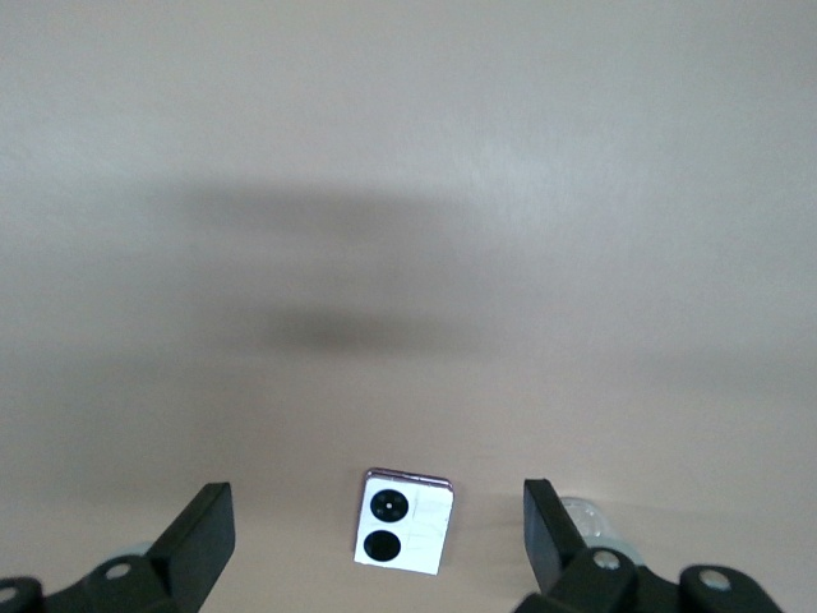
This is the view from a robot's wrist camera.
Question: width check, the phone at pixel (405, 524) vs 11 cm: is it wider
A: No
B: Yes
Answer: A

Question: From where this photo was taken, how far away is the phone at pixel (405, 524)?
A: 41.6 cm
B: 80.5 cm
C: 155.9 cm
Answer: A

